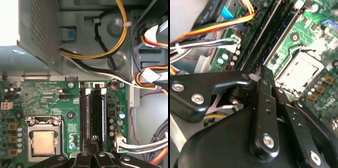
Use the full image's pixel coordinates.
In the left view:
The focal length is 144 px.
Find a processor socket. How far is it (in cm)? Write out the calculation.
Pixel: (44, 139)
Edges: (44, 131), (44, 155)
Span in pixels = 155 - 131 = 24 px
Physical span ≈ 3.4 cm
Distance from the camera = focal length × physical span / span in pixels = 144 × 3.4 / 24 = 20.4 cm
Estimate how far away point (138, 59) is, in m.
0.21
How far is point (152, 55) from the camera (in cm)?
21.1
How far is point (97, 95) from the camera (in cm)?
19.0
